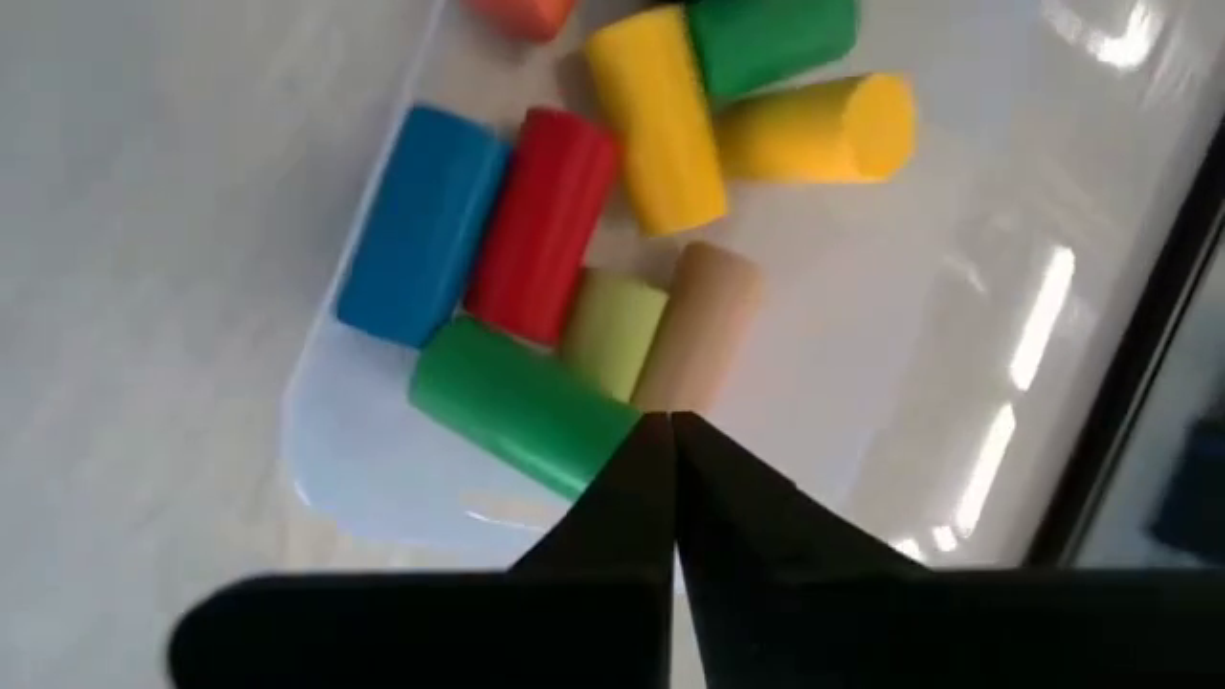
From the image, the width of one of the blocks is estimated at 2.7 centimetres.
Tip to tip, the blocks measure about 6.1 centimetres.
